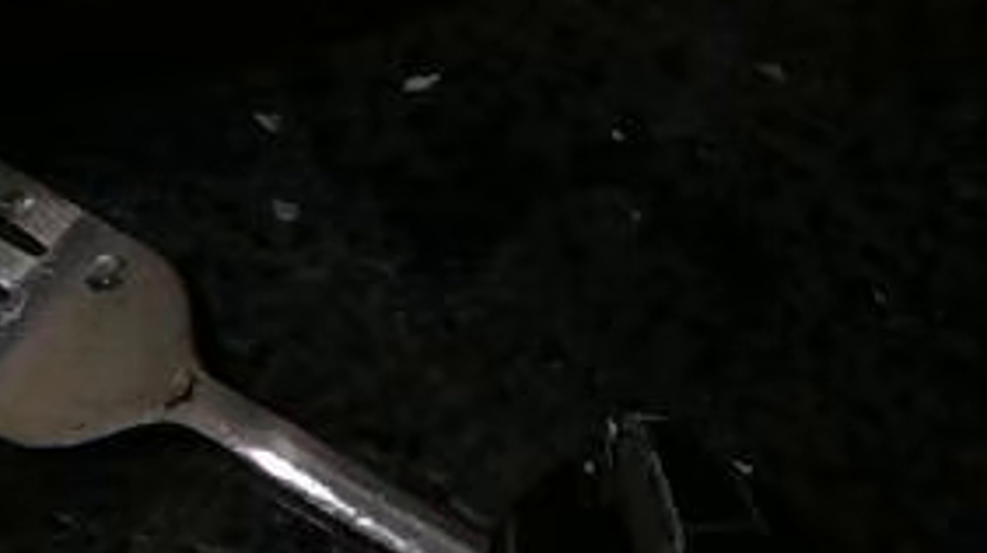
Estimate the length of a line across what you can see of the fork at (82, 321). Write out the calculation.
Actual size: about 2.1 cm
Edges: (11, 439), (132, 238)
Size in pixels = sqrt((132 - 11)^2 + (439 - 238)^2) = 235 px
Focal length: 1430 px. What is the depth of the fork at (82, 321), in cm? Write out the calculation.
Depth = focal length * actual size / size in pixels = 1430 * 2.1 / 235 = 12.8 cm
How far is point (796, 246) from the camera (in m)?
0.130
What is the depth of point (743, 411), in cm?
11.4
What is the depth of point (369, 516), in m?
0.110
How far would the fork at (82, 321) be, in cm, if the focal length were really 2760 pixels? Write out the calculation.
Depth = focal length * actual size / size in pixels = 2760 * 2.1 / 235 = 24.7 cm
